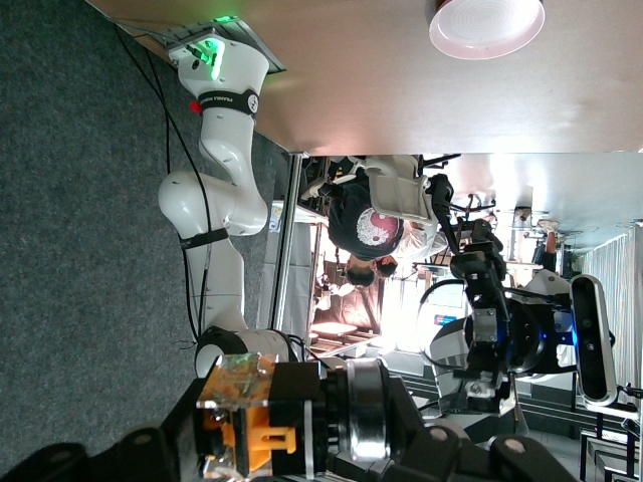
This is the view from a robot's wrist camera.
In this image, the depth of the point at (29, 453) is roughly 75.4 centimetres.
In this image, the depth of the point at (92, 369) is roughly 86.4 centimetres.
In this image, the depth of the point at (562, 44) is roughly 72.3 centimetres.
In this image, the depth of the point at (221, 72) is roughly 79.3 centimetres.
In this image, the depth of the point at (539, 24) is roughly 65.7 centimetres.
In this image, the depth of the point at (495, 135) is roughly 116.3 centimetres.
